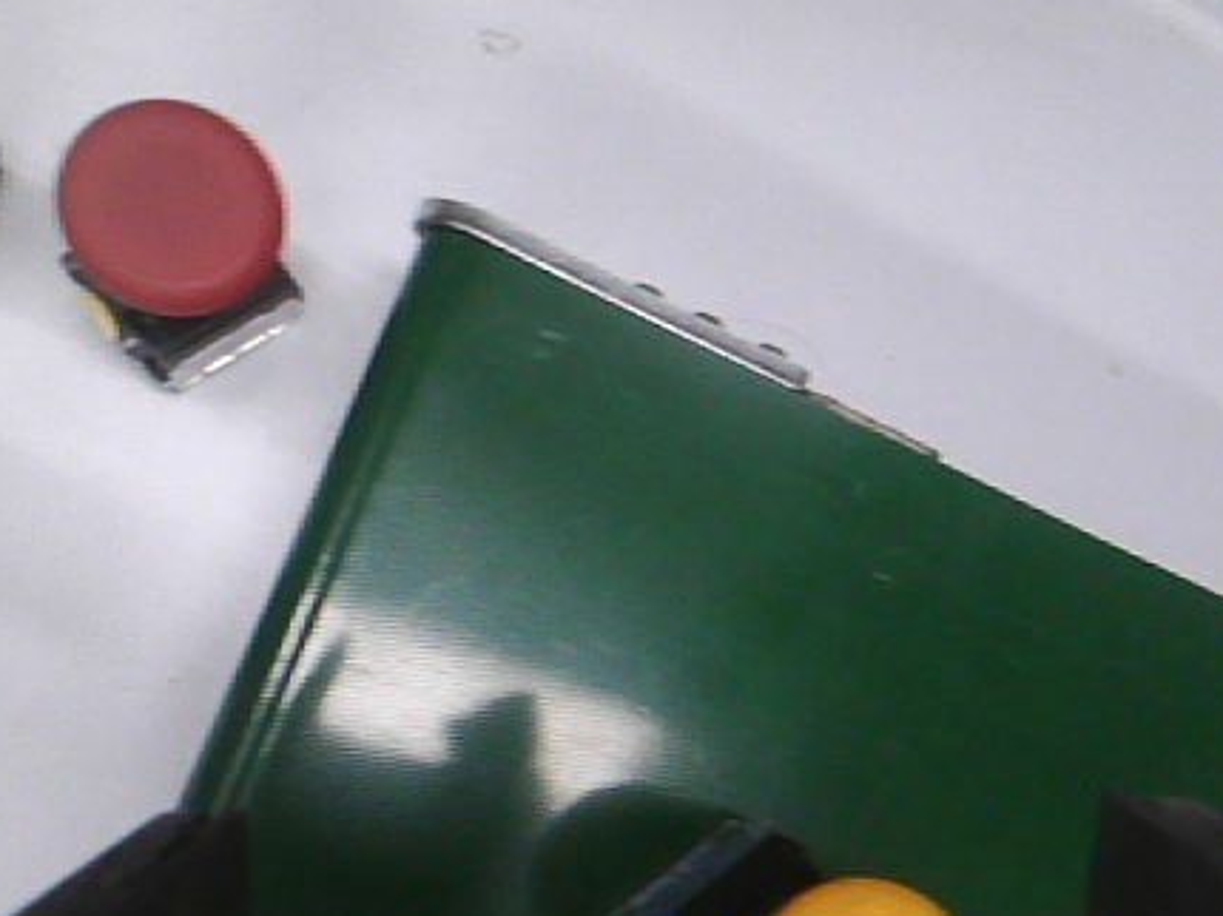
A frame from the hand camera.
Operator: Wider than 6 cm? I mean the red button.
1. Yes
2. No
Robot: 2. No
